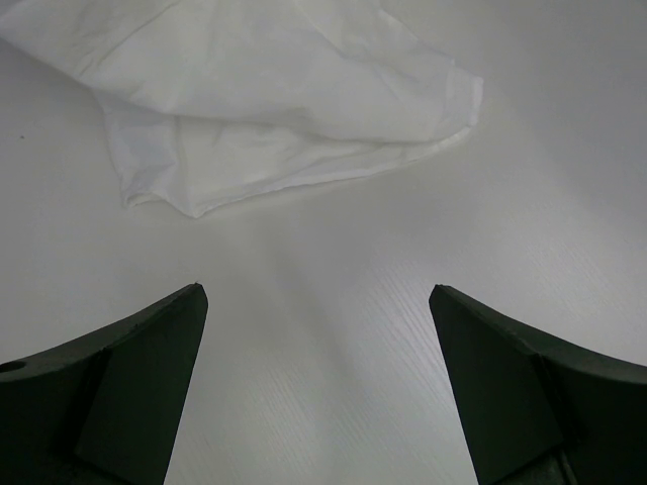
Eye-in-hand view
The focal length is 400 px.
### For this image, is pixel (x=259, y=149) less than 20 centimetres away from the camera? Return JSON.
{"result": false}

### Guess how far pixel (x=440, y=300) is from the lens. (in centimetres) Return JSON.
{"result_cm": 14.5}

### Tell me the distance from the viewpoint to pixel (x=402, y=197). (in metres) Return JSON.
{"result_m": 0.369}

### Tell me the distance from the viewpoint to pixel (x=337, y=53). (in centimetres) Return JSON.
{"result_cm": 33.2}

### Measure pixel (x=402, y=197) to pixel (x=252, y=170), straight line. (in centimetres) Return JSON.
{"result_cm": 14.4}

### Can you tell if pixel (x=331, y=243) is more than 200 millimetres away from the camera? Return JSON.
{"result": true}

